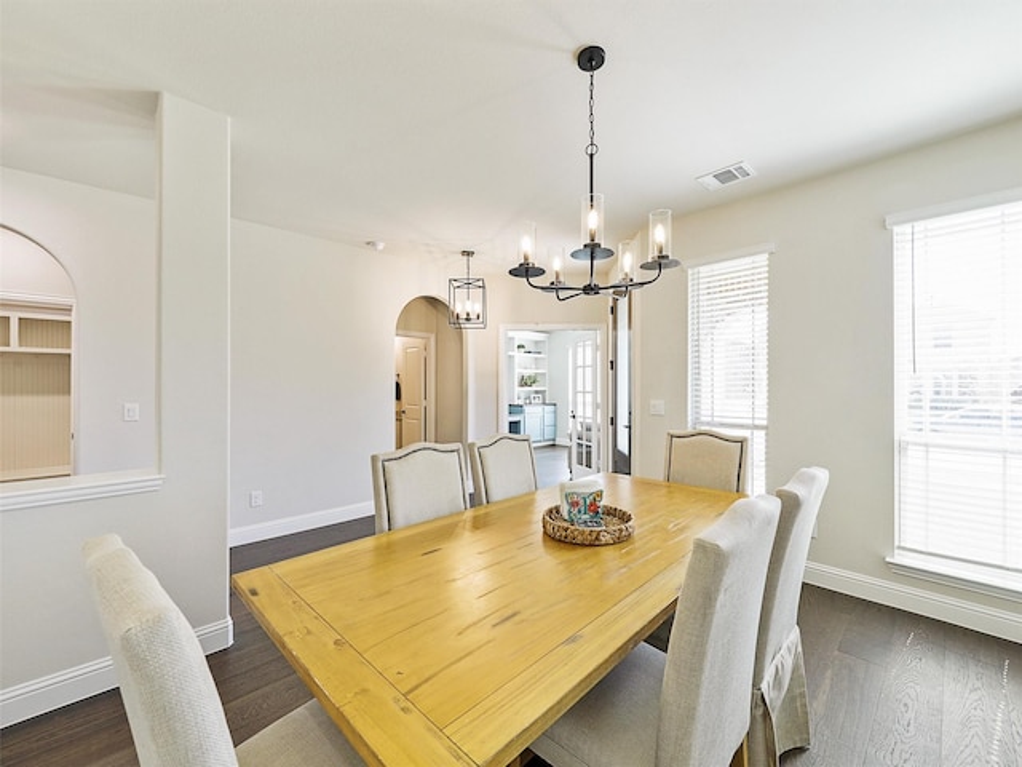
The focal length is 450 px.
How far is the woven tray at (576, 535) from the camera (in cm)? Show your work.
Edge pixels: (541, 525), (633, 525)
Real size ≈ 34.3 cm
Apparent size = 633 - 541 = 92 px
Depth = focal length · real size / apparent size = 450 · 34.3 / 92 = 167.8 cm
